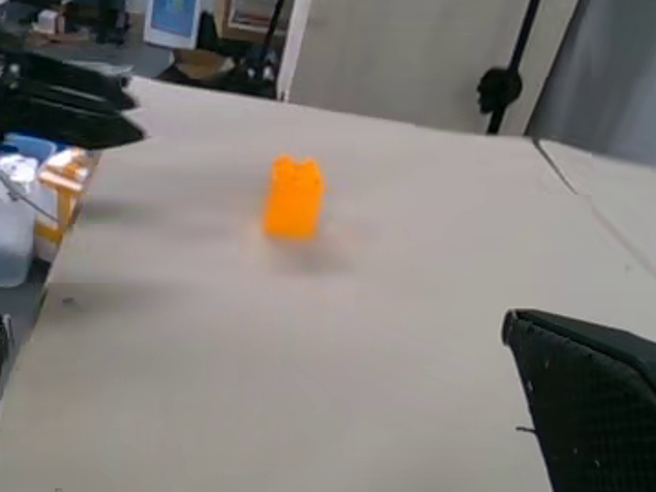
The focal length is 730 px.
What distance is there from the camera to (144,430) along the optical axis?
0.28 meters

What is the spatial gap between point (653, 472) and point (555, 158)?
0.69 m

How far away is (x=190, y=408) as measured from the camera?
29.8 centimetres

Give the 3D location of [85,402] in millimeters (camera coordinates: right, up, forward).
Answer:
(-99, -64, 284)

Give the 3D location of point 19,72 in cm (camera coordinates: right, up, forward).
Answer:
(-16.0, 9.0, 36.2)

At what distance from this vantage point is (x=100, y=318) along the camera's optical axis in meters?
0.34

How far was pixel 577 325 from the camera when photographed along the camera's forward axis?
9.6 cm

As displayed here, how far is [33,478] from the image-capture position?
0.801ft

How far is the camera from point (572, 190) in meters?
0.66

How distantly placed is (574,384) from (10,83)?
0.35m

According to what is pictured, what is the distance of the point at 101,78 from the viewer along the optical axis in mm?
384

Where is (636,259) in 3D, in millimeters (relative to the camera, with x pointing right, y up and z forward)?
(219, -10, 555)

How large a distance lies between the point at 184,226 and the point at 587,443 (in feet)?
1.21

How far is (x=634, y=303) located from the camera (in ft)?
1.60

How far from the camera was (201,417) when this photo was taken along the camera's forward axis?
11.61 inches
